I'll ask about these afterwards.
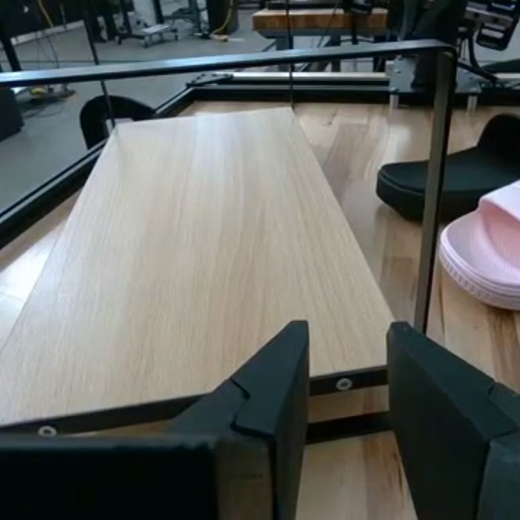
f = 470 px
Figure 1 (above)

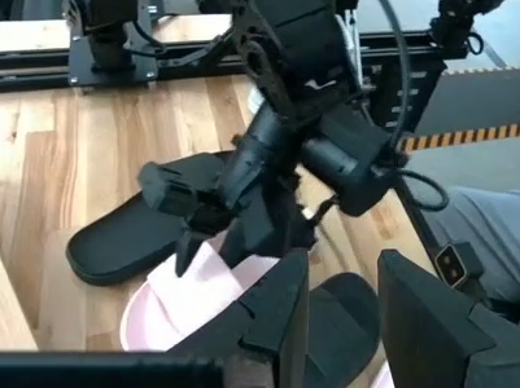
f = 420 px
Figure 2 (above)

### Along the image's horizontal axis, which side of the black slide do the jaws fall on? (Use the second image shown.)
Right.

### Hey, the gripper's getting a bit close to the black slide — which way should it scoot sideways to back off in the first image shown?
Left.

